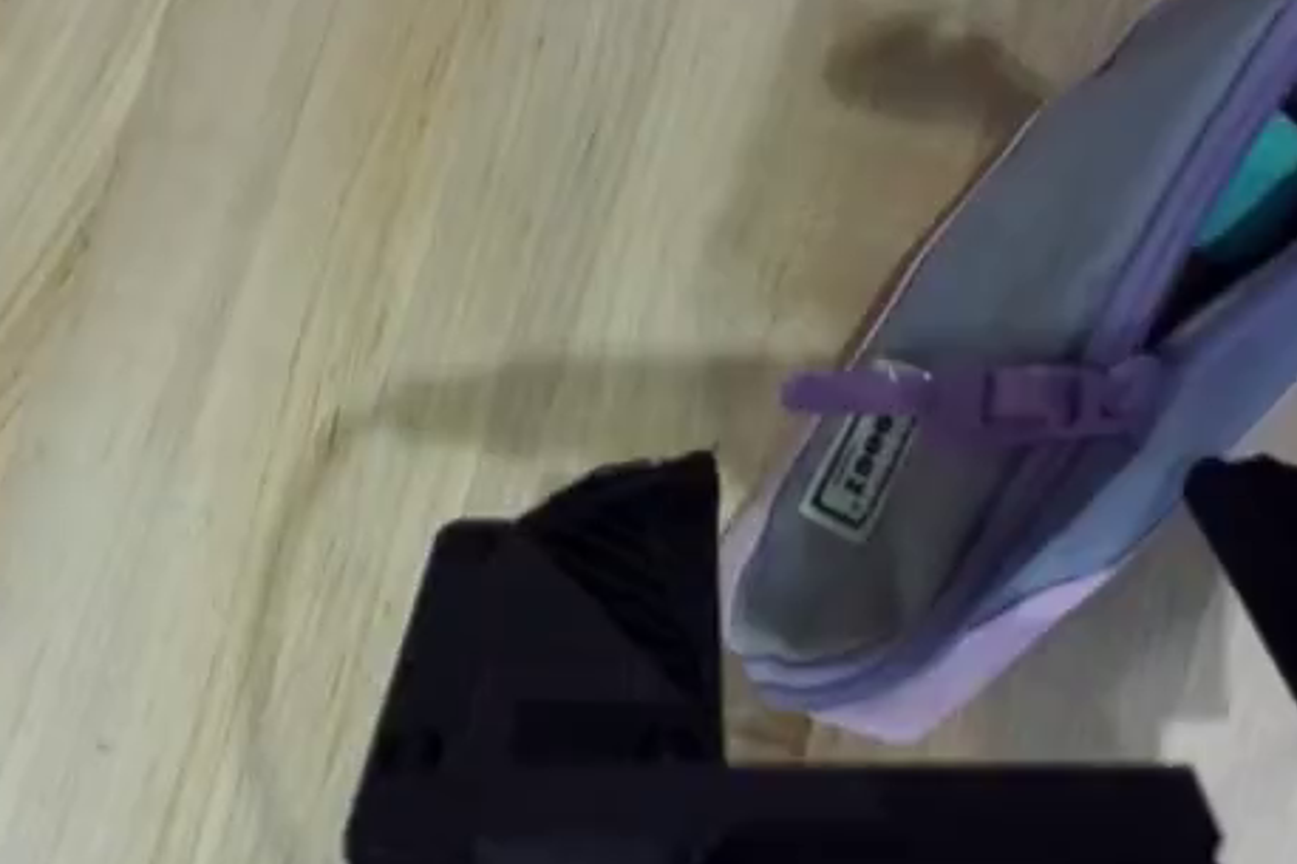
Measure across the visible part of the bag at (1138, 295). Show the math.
Physical size ≈ 7.7 cm
Edges: (999, 162), (1262, 415)
Apparent size = sqrt((1262 - 999)^2 + (415 - 162)^2) = 365 px
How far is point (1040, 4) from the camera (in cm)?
28.7
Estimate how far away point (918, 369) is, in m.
0.221
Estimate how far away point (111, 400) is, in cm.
28.1
